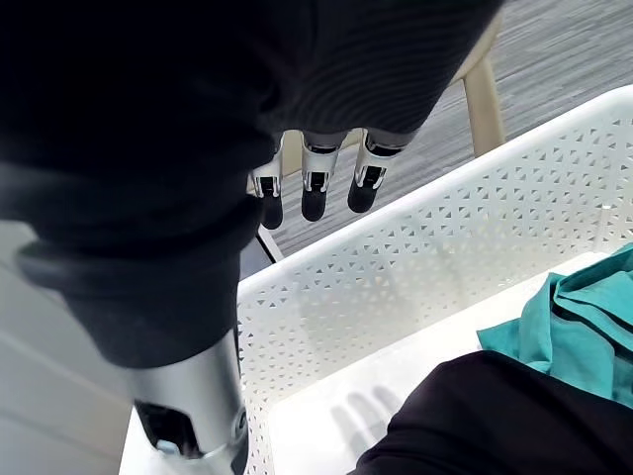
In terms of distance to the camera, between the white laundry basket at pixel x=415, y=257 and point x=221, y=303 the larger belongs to the white laundry basket at pixel x=415, y=257.
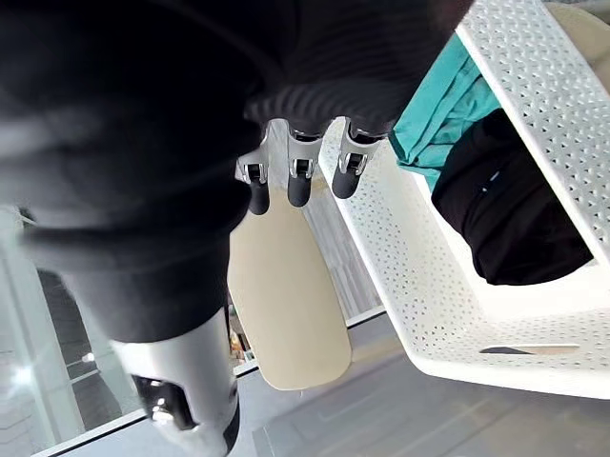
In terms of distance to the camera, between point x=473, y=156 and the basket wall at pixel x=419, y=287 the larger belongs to the basket wall at pixel x=419, y=287.
